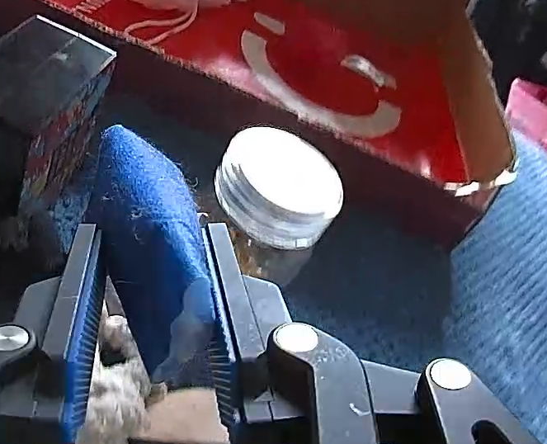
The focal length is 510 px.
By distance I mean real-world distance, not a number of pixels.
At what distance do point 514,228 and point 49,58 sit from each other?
0.33 meters

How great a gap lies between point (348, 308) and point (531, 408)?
0.13m

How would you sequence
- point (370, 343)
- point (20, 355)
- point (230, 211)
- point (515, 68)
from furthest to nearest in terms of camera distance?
point (515, 68) > point (370, 343) > point (230, 211) > point (20, 355)

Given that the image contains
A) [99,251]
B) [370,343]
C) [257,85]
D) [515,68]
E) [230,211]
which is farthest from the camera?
[515,68]

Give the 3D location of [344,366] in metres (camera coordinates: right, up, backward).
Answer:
(0.012, -0.024, -0.081)

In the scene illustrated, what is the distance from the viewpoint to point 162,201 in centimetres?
10.6

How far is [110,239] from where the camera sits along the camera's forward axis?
110 mm

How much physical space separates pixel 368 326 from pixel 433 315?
46 mm

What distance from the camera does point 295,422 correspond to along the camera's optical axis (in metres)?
0.08

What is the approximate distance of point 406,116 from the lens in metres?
0.39

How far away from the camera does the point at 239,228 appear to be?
15.7 centimetres

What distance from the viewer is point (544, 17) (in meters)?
0.92

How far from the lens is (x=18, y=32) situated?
0.17 m

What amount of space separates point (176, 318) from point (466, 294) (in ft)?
0.77

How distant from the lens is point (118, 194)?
0.11 metres

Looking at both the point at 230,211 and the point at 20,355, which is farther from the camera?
the point at 230,211

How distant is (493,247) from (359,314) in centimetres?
13.5

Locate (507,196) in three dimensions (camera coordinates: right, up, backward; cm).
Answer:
(18.8, 1.0, -37.7)

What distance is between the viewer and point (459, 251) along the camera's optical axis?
0.994 ft

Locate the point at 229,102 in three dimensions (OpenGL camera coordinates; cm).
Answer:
(-2.1, 5.9, -24.7)

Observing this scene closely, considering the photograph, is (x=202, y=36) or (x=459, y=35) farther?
(x=459, y=35)

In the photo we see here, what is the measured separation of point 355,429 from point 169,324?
0.04m

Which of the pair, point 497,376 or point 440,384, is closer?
point 440,384
